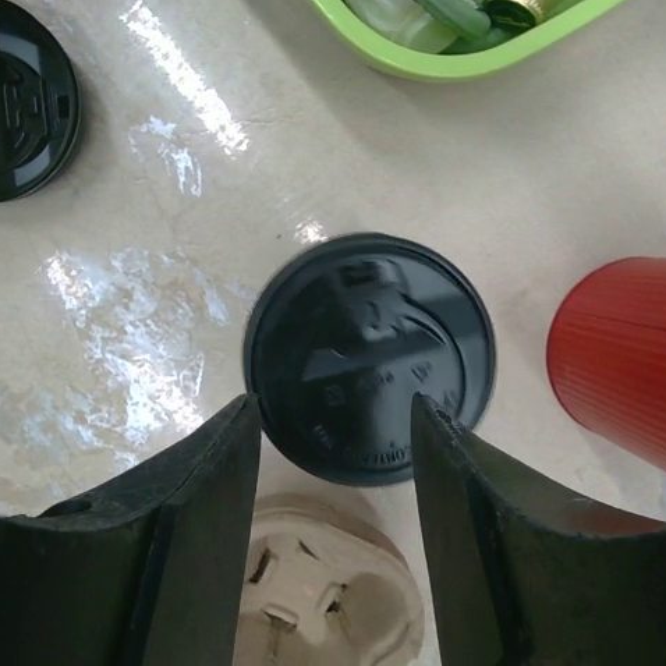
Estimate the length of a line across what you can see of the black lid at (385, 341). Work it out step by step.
Actual span ≈ 8.4 cm
Edges: (269, 435), (464, 278)
Span in the image = √((464 - 269)² + (435 - 278)²) = 250 px
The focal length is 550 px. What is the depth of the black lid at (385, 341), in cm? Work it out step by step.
Distance from the camera = focal length × actual span / span in the image = 550 × 8.4 / 250 = 18.5 cm
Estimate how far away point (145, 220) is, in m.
0.29
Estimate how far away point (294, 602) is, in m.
0.29
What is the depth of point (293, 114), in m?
0.28
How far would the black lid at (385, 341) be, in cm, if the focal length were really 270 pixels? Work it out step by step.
Distance from the camera = focal length × actual span / span in the image = 270 × 8.4 / 250 = 9.1 cm
